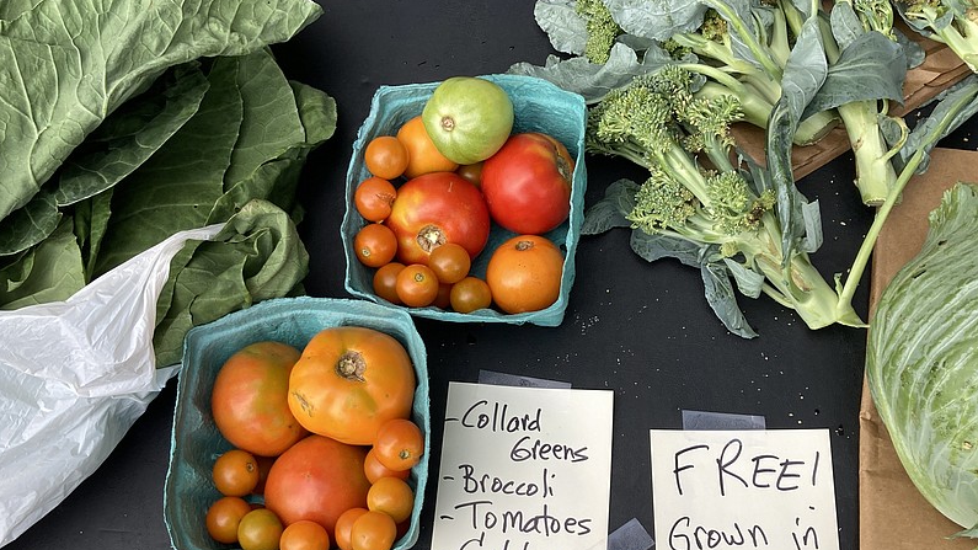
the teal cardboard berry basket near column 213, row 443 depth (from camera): 68.4cm.
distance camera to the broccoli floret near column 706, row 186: 66.9cm.
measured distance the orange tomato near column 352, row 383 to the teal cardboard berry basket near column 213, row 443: 11.8cm.
